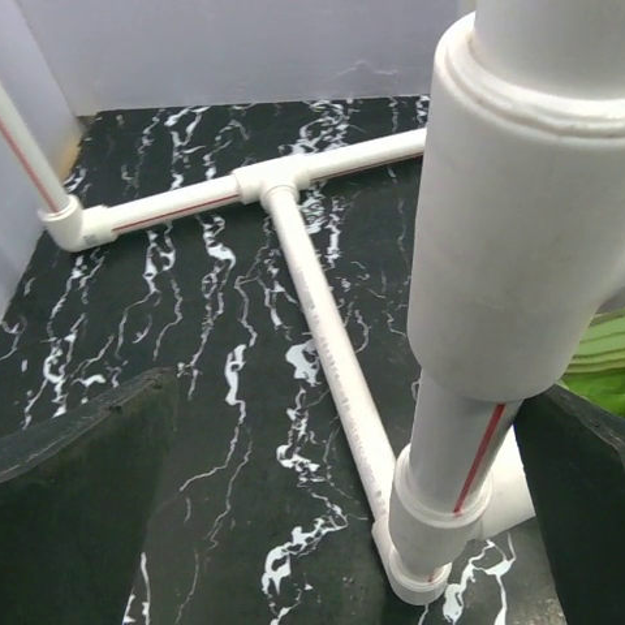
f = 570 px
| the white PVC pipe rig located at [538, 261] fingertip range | 6.8 cm. |
